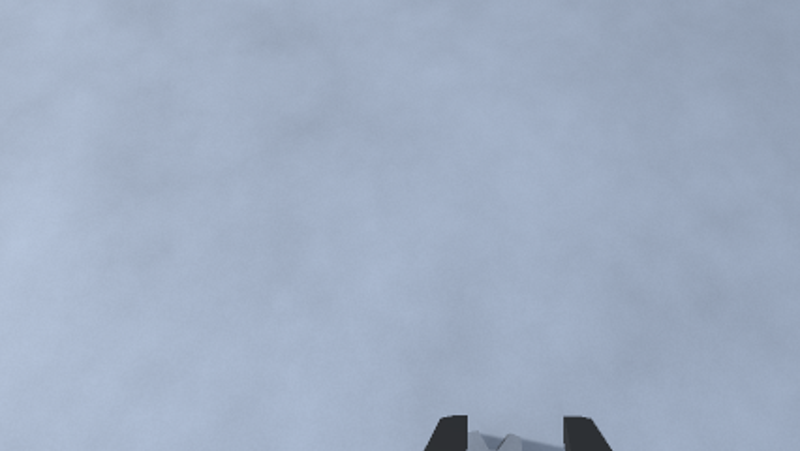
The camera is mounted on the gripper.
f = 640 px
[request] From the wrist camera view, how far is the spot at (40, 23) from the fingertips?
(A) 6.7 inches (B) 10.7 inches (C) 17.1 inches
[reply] B
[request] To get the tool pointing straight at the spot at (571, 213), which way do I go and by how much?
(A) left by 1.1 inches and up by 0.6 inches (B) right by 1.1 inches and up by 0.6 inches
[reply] B
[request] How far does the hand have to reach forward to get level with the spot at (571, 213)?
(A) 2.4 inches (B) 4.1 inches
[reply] B
